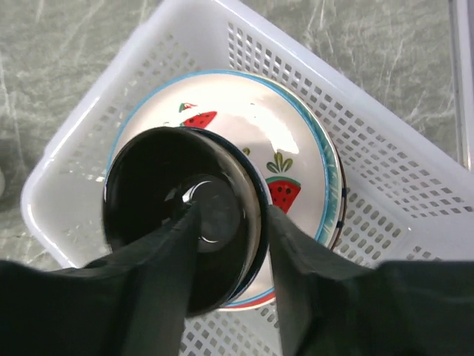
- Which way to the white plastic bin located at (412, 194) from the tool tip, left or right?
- right
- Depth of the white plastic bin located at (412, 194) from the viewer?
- about 10.1in
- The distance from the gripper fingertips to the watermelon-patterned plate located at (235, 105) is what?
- about 5.4in
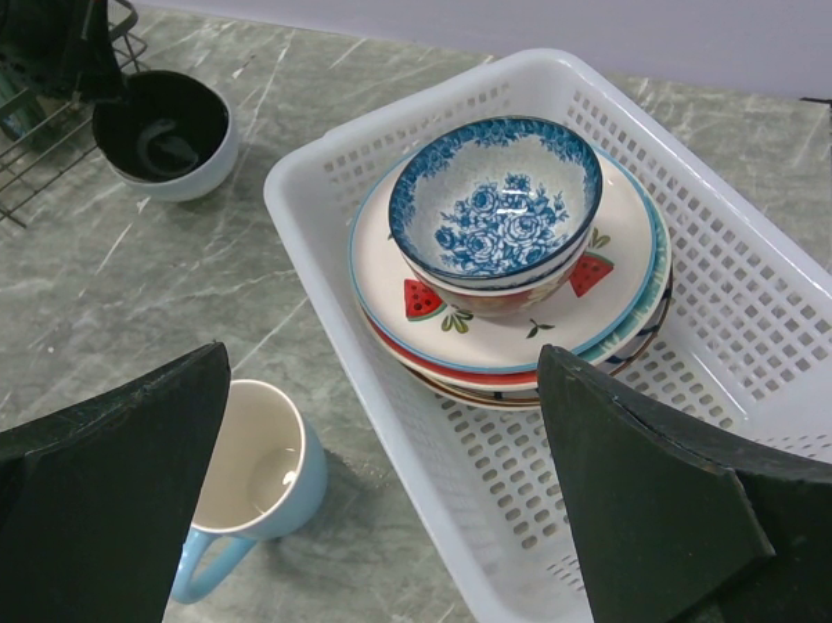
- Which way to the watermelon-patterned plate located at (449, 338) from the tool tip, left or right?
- right
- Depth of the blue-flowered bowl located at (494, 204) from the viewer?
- about 13.9in
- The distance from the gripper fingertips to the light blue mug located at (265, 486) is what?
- about 11.0in
